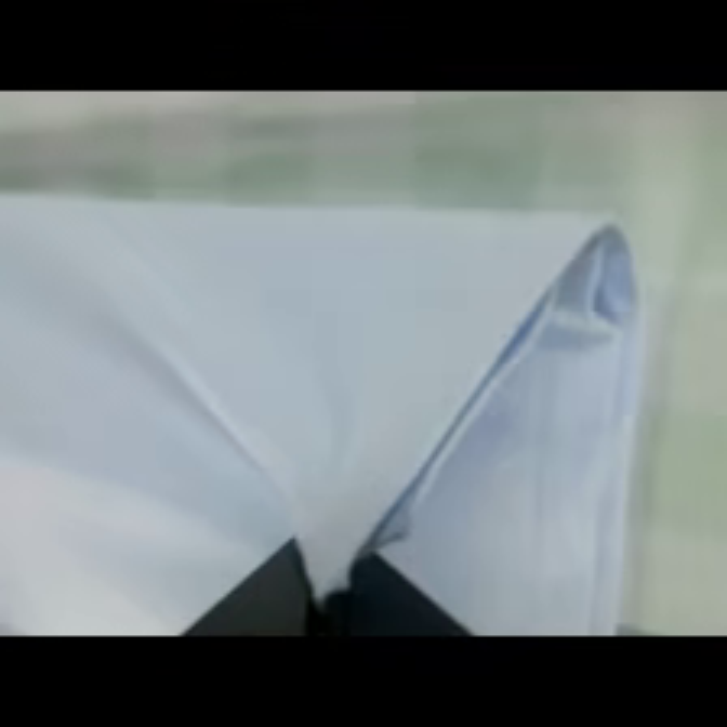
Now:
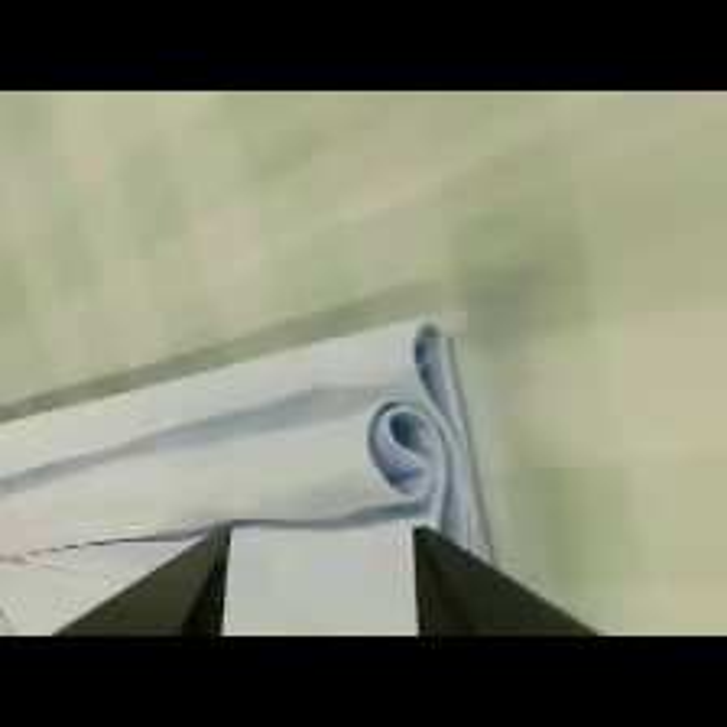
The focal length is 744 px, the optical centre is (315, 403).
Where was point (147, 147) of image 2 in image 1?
out of view
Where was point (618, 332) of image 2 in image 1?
out of view
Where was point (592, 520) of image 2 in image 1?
[715, 490]
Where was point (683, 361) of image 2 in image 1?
out of view
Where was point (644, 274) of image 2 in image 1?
out of view
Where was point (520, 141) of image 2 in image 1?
out of view
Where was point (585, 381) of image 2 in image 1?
out of view
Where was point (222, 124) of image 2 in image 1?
out of view
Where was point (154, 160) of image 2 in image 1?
out of view
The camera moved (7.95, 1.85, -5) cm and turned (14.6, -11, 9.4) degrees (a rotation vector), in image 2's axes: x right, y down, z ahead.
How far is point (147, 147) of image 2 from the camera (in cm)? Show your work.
Match in image 1: out of view, so can't triangulate
Depth by eye ≈ 32.2 cm
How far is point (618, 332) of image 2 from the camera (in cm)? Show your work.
Match in image 1: out of view, so can't triangulate
Depth by eye ≈ 21.3 cm
